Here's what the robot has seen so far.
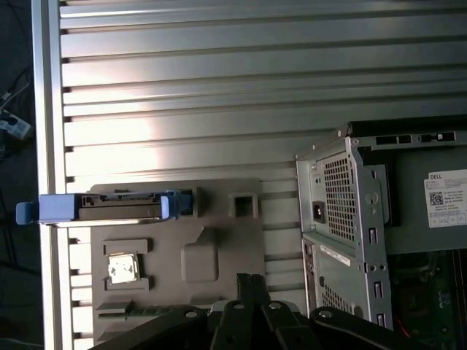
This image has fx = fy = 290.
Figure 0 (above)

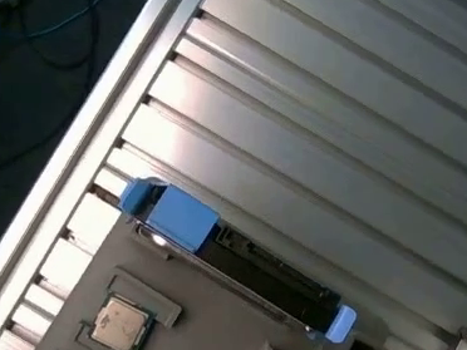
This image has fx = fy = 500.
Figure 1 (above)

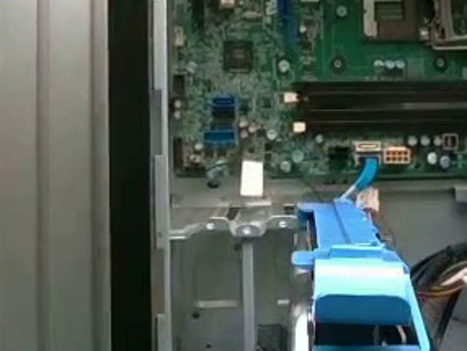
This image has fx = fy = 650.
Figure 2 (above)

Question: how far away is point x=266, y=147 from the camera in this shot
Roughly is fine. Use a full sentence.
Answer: The camera's distance to point x=266, y=147 comes out to 0.46 meters.

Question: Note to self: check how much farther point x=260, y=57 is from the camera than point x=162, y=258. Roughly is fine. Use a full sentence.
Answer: Relative to the camera, point x=260, y=57 is deeper than point x=162, y=258 by 0.14 meters.

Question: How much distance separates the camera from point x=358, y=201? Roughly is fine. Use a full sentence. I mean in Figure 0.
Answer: Point x=358, y=201 appears at a camera distance of 0.20 meters.

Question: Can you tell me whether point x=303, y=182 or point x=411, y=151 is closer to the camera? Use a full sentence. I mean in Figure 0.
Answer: Of point x=303, y=182 and point x=411, y=151, the shallower in depth is point x=411, y=151.

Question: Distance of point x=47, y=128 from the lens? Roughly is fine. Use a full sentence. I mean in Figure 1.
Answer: The depth of point x=47, y=128 is 1.19 meters.

